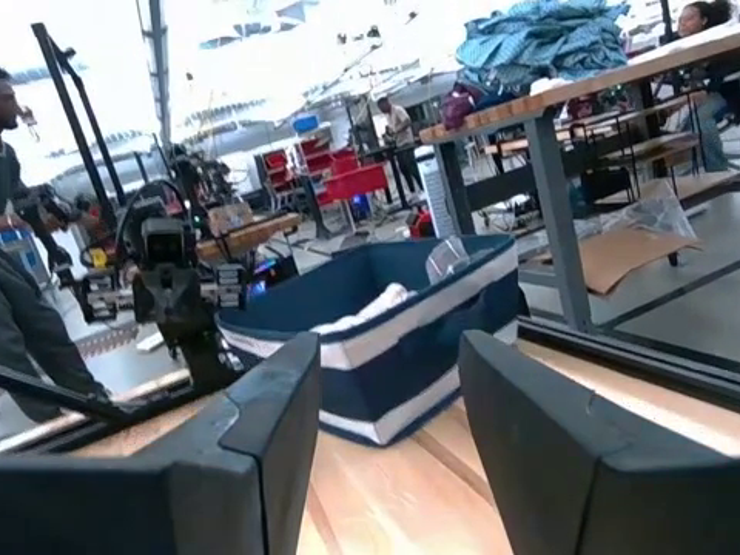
Prompt: What distance separates the basket at (390, 347) from the surface at (498, 369)?
[a] 181 millimetres
[b] 373 millimetres
Response: b

Prompt: I'd like to know which is nearer the camera: the surface at (558, 501) or the basket at (390, 347).
[a] the basket at (390, 347)
[b] the surface at (558, 501)
Response: b

Prompt: How far back from the surface at (615, 421) is the surface at (672, 265) along the optical axis?
[a] 2602 millimetres
[b] 1359 millimetres
Response: a

Prompt: checking depth order, the surface at (498, 369) or the surface at (541, 327) nearer the camera?
[a] the surface at (498, 369)
[b] the surface at (541, 327)
Response: a

Prompt: Which of these is closer to the viewer: the surface at (381, 134) or the surface at (147, 289)?
[a] the surface at (381, 134)
[b] the surface at (147, 289)
Response: b

Prompt: Please give distance of the surface at (381, 134) from the surface at (558, 501).
[a] 9553 millimetres
[b] 17617 millimetres
[c] 5181 millimetres
Response: c

